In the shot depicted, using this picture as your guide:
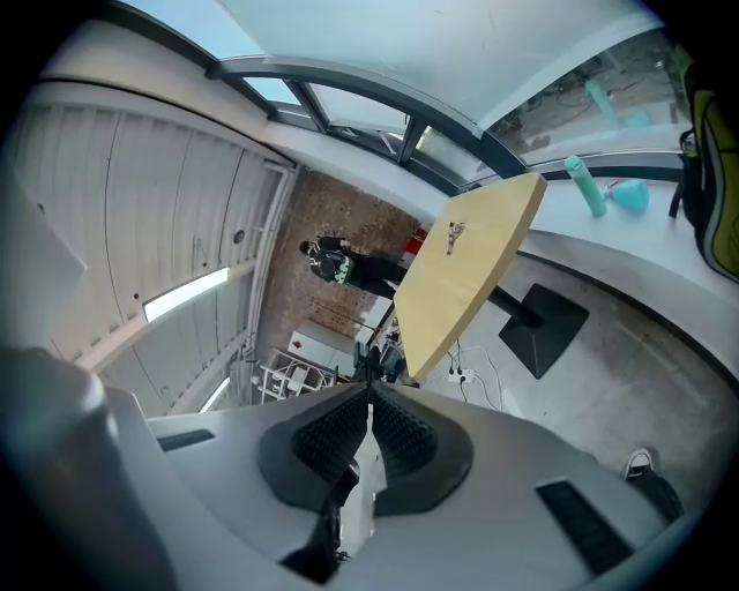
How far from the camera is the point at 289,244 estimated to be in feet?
9.818

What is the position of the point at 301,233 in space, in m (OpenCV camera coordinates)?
(-1.238, -1.104, 2.899)

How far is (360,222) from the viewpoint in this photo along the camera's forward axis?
2.790 m

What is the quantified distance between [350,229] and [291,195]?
1220 mm

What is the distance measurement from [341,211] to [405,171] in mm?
1485

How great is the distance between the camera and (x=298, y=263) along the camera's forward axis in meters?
3.138

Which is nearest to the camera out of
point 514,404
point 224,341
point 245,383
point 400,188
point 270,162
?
point 514,404

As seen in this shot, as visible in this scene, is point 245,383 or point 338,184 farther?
point 245,383

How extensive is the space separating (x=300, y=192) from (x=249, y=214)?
3.047 feet

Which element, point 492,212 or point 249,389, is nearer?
point 492,212

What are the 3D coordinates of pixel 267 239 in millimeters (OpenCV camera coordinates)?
(-1767, -954, 2640)

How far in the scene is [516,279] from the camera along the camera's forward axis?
101.7cm

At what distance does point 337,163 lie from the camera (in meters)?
1.514

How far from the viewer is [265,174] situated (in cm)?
220.0

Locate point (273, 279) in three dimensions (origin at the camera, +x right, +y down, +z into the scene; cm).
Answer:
(-202.4, -32.3, 331.4)

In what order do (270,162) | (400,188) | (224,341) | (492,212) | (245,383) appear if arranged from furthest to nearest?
(245,383) > (224,341) > (270,162) > (400,188) > (492,212)

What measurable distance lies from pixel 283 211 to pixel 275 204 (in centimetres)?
39.5

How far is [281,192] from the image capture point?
228.0cm

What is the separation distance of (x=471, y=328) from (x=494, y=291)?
2.329 feet

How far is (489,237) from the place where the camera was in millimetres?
387

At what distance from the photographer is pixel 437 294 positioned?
53.3 centimetres

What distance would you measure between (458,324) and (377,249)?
271.3cm

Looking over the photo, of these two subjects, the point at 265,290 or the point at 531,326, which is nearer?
the point at 531,326
